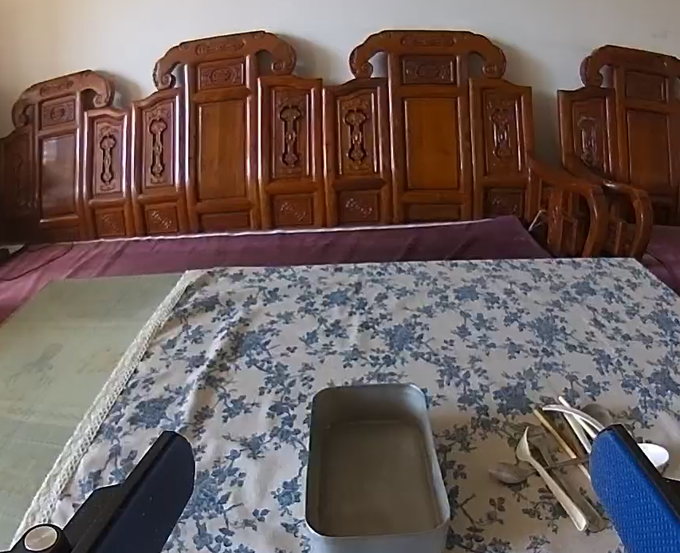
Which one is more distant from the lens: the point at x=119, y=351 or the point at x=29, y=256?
the point at x=29, y=256
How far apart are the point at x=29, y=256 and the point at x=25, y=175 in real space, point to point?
0.38 meters
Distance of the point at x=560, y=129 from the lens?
1.52 meters
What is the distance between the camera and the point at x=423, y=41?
1.48 meters
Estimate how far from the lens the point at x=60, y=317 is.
0.86 meters
